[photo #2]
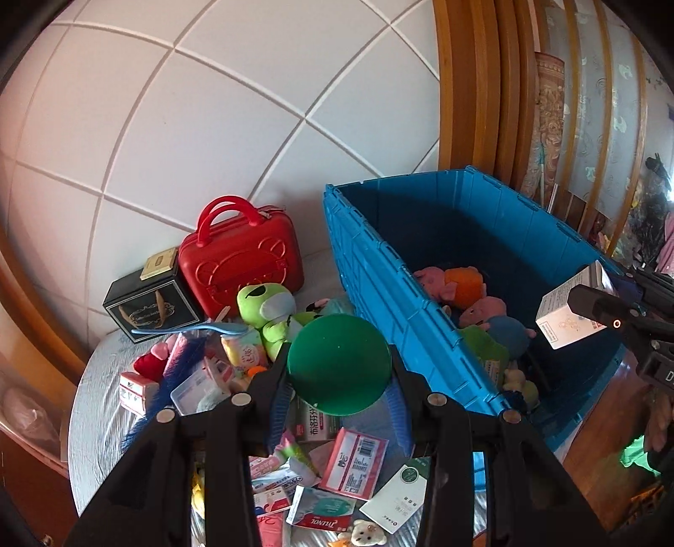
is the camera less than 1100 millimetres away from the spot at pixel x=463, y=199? Yes.
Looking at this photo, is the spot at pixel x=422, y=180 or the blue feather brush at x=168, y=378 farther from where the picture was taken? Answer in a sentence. The spot at pixel x=422, y=180 lies farther out.
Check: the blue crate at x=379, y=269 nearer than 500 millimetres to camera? Yes.
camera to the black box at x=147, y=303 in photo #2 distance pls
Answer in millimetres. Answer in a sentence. It's 561 millimetres away.
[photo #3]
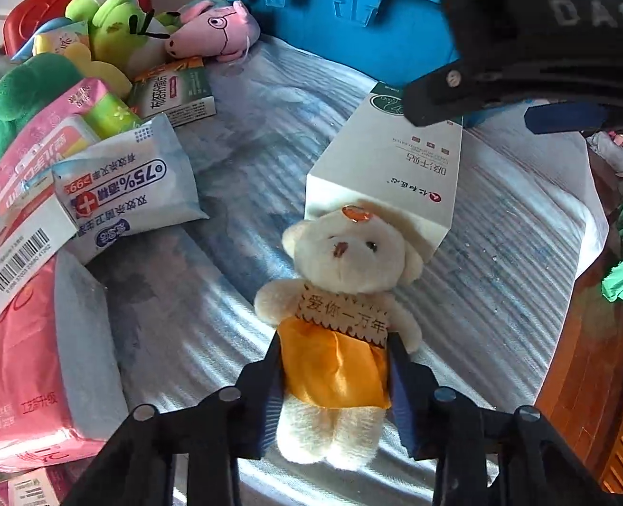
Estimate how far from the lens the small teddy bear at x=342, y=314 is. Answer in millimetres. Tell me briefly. Somewhere near 108 millimetres.
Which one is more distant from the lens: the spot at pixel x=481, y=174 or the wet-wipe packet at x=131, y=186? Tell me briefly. The spot at pixel x=481, y=174.
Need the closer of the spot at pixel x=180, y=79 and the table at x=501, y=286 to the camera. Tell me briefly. The table at x=501, y=286, it seems.
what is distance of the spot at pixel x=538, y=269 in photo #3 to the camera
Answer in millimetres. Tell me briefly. 156 millimetres from the camera.
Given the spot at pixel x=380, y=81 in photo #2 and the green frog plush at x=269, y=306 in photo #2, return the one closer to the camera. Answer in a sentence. That's the green frog plush at x=269, y=306 in photo #2.
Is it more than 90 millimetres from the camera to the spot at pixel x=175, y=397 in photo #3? Yes.
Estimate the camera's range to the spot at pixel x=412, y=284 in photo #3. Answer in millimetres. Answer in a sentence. That's 147 millimetres.
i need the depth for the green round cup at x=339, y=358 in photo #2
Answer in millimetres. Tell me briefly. 93 millimetres, roughly.
